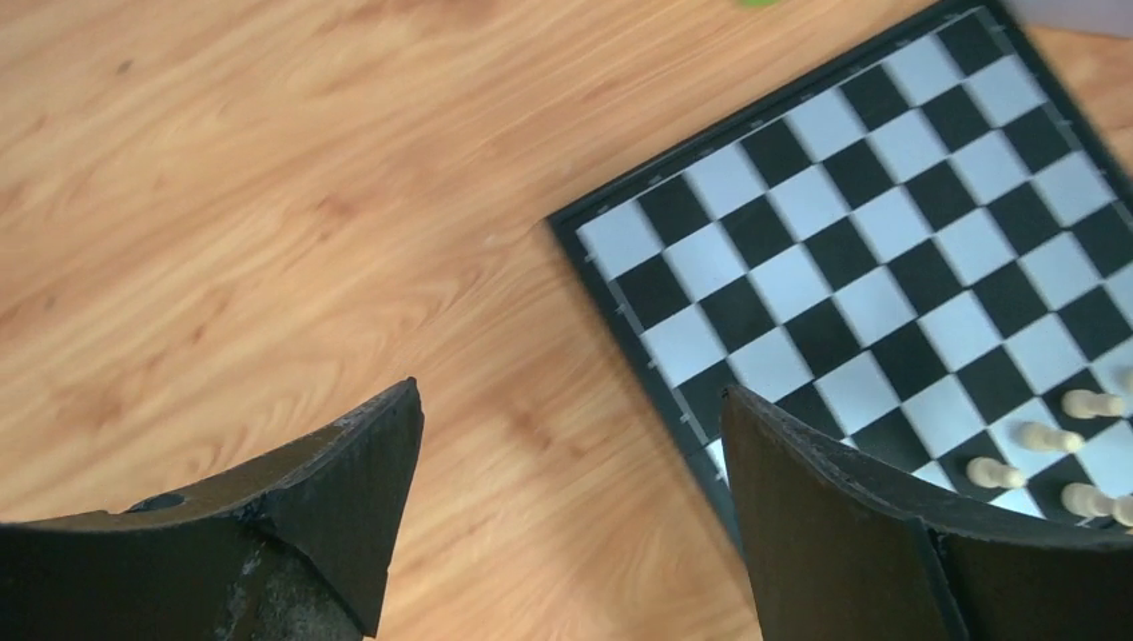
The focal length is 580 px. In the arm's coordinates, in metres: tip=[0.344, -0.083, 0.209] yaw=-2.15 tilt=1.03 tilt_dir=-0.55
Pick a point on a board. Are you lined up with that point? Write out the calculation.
Board: at (859, 257)
Where the gripper would land if lowered straight down: (583, 401)
Gap right in the picture ≈ 0.159 m
Gap up in the picture ≈ 0.085 m
Picture right, in the arm's axes = (cos(yaw), sin(yaw)) = (cos(-2.15), sin(-2.15)) = (-0.547, -0.837)
Picture up, in the arm's axes = (-sin(yaw), cos(yaw)) = (0.837, -0.547)
Move = gap right * picture right + gap up * picture up = 0.159 * (-0.547, -0.837) + 0.085 * (0.837, -0.547) = (-0.016, -0.180) m
Goal = tip + move = (0.344, -0.083) + (-0.016, -0.180) = (0.328, -0.263) m
Distance to move = sqrt((-0.016)^2 + (-0.180)^2) = 0.181 m
Lined up (within 0.02 m)? 0.181 >= 0.02, so no
